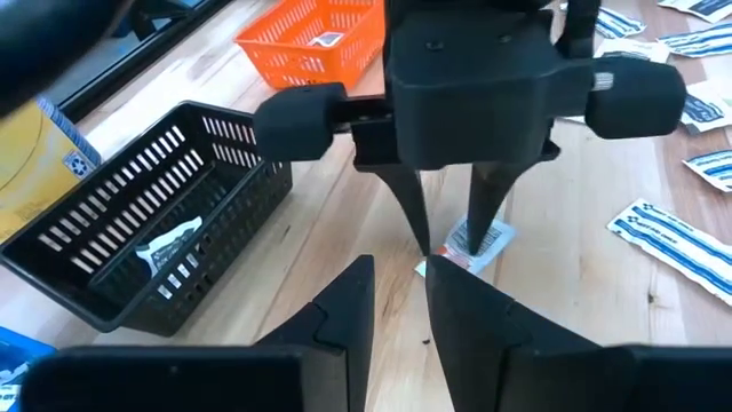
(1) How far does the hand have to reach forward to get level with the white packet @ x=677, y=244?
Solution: About 9.3 centimeters along the axis.
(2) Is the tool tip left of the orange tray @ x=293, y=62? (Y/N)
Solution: N
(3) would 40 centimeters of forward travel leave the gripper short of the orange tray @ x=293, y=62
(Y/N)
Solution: N
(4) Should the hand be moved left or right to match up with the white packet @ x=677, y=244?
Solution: It's right for the white packet @ x=677, y=244.
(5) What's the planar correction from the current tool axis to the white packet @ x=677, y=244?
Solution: You'd move 16.6 centimeters to the right and 3.4 centimeters down.
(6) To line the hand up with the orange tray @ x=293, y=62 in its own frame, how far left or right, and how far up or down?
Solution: To line the gripper up with the orange tray @ x=293, y=62 in its own frame, it should move 8.0 centimeters to the left and 6.7 centimeters up.
